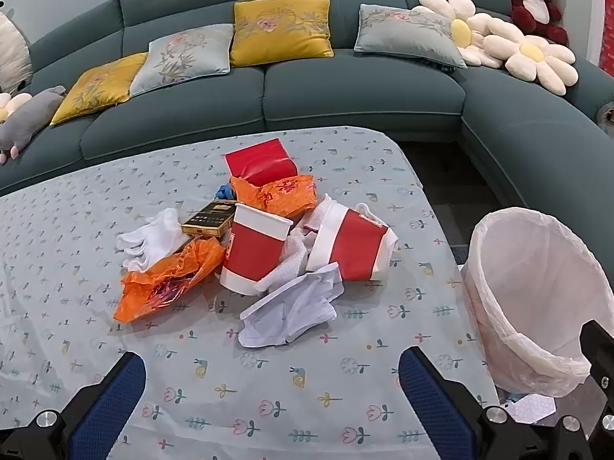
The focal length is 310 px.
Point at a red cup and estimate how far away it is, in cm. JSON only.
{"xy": [258, 234], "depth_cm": 29.9}
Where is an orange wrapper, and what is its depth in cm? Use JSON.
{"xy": [148, 291], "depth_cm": 35.0}
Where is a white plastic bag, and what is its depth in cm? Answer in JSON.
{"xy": [536, 284], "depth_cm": 36.7}
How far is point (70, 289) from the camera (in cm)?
38.6
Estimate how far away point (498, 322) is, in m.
0.238
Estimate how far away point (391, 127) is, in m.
0.906
